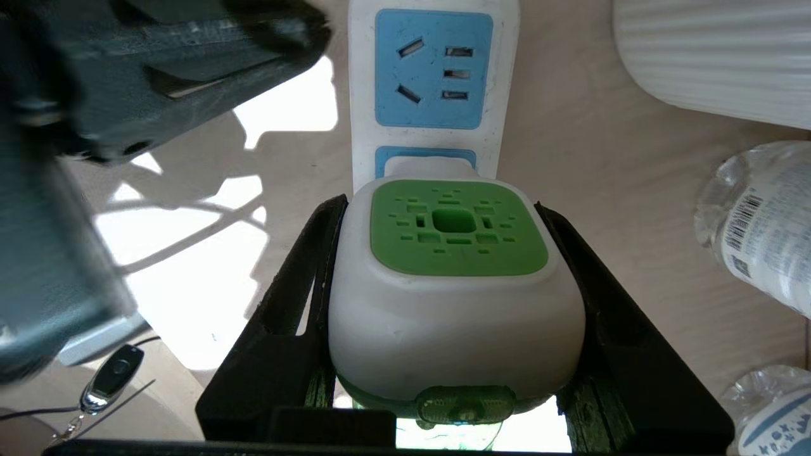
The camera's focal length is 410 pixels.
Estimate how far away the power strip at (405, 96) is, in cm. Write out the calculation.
Actual size ≈ 5.4 cm
Opposite edges: (350, 96), (508, 96)
Size in pixels = 508 - 350 = 158 px
Distance from the camera = focal length · actual size / size in pixels = 410 · 5.4 / 158 = 14.0 cm
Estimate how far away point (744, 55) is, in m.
0.12
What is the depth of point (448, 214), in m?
0.09
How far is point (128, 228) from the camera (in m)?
0.20
